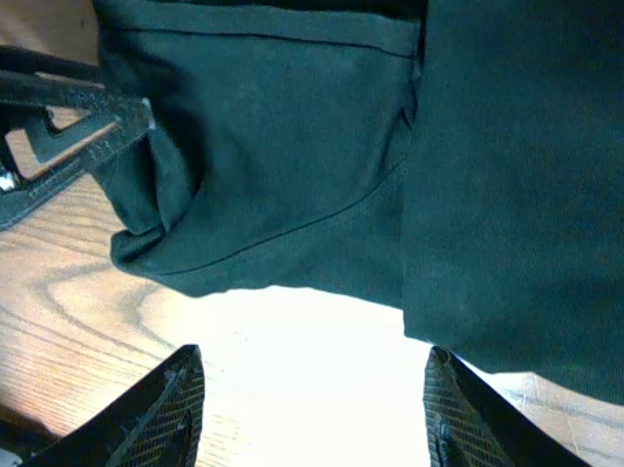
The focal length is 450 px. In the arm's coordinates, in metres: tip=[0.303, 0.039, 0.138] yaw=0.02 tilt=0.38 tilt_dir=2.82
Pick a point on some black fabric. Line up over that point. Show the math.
Black fabric: pixel (451, 144)
Where the gripper would land: (414, 212)
Gap right in the picture ≈ 0.014 m
Gap up in the picture ≈ 0.033 m
Picture right, in the arm's axes = (cos(yaw), sin(yaw)) = (cos(0.02), sin(0.02)) = (1.000, 0.020)
Picture up, in the arm's axes = (-sin(yaw), cos(yaw)) = (-0.020, 1.000)
Move = gap right × picture right + gap up × picture up = 0.014 × (1.000, 0.020) + 0.033 × (-0.020, 1.000) = (0.013, 0.033) m
New position = tip + move = (0.303, 0.039) + (0.013, 0.033) = (0.316, 0.072) m
Distance to move = √(0.013² + 0.033²) = 0.035 m
Lined up before moving (within 0.02 m)? 0.035 ≥ 0.02, so no
